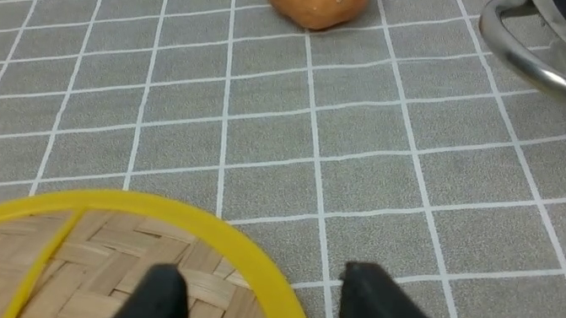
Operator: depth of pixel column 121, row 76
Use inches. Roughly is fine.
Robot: About 17 inches
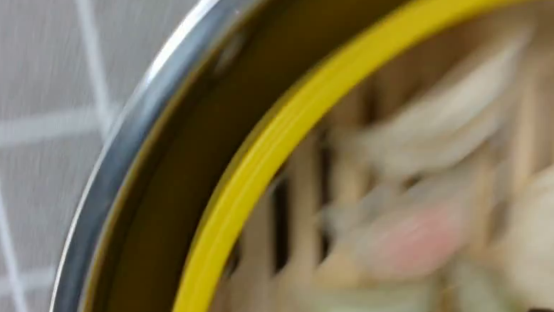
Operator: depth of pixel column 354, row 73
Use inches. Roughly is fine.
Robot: About 6 inches
